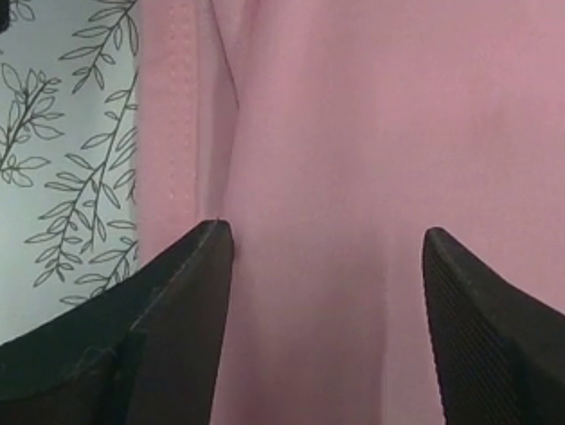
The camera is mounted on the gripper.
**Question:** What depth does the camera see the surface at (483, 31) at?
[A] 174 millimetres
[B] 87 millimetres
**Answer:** [A] 174 millimetres

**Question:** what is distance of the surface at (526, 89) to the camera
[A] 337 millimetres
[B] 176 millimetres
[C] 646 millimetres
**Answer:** [B] 176 millimetres

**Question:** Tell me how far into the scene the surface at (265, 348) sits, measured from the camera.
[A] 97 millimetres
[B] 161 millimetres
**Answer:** [B] 161 millimetres

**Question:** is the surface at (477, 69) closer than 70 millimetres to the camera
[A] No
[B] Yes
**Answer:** [A] No

